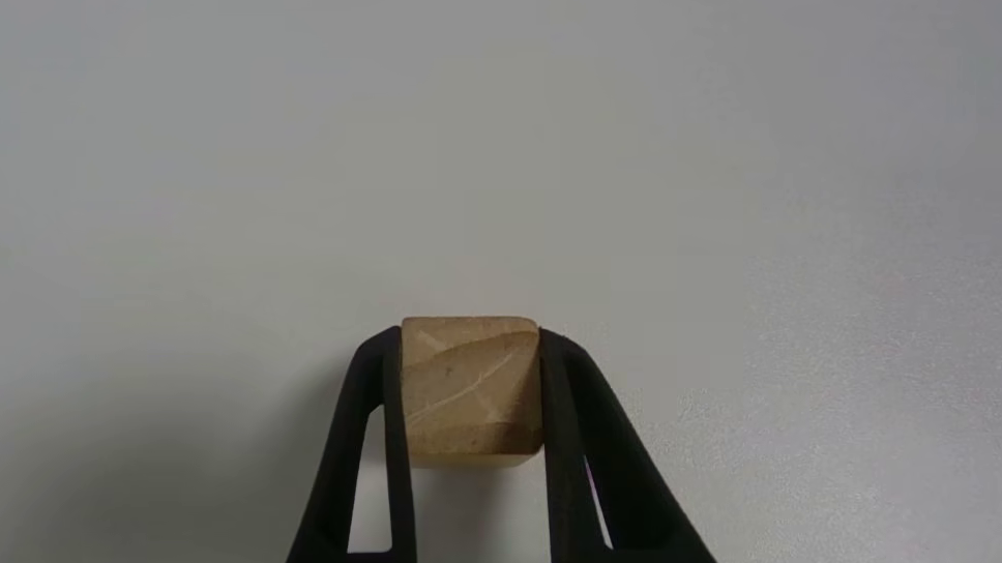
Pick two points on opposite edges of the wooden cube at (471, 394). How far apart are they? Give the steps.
True span ≈ 2.6 cm
Opposite edges: (470, 317), (473, 464)
Span in the image = √((473 - 470)² + (464 - 317)²) = 147 px
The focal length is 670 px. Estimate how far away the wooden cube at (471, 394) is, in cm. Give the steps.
Depth = focal length × true span / span in the image = 670 × 2.6 / 147 = 11.9 cm
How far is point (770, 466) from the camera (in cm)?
13.8
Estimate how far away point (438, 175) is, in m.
0.164
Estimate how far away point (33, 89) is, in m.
0.186
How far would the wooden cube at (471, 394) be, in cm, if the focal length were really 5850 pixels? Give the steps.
Depth = focal length × true span / span in the image = 5850 × 2.6 / 147 = 103.5 cm
